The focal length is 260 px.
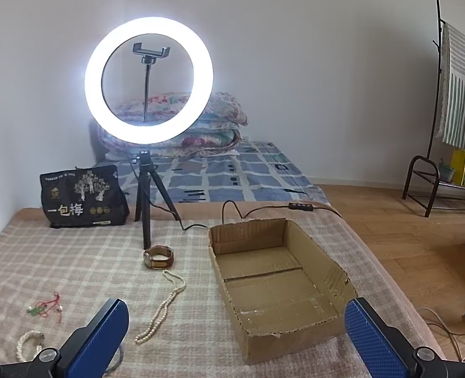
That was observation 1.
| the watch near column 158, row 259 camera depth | 48 cm |
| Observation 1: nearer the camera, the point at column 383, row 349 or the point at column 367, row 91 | the point at column 383, row 349 |
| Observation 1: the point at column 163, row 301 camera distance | 37 cm |
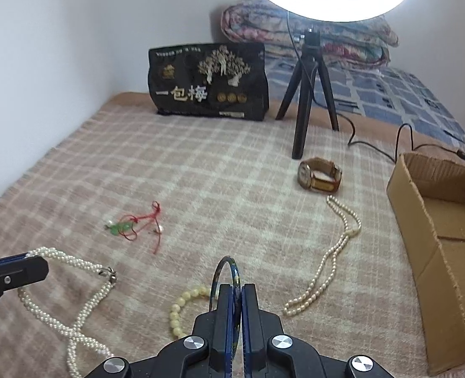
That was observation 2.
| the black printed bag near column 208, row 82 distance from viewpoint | 46 cm |
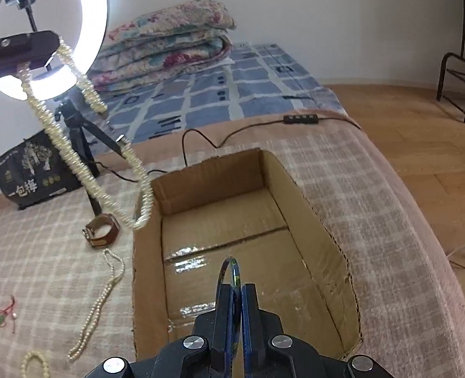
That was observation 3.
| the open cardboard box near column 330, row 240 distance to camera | 21 cm |
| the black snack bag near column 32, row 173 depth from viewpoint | 44 cm |
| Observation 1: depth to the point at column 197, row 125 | 123 cm |
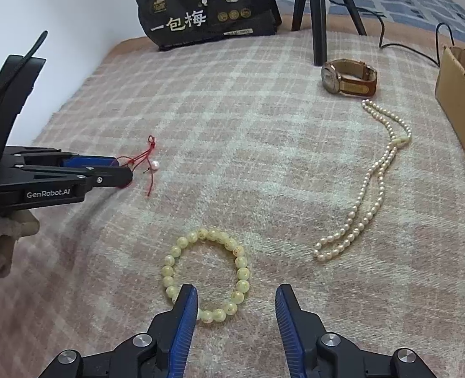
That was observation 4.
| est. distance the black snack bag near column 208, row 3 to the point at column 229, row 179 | 34 cm |
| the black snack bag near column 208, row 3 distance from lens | 34 cm |
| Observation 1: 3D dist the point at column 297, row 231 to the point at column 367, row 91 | 170 cm |
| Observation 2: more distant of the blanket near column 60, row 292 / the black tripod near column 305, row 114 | the black tripod |
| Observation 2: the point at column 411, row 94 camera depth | 79 cm |
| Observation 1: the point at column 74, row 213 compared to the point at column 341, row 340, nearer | the point at column 341, row 340 |
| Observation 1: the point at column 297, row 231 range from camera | 48 cm |
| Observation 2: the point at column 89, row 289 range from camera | 22 cm |
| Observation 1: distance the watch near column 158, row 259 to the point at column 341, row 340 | 36 cm |
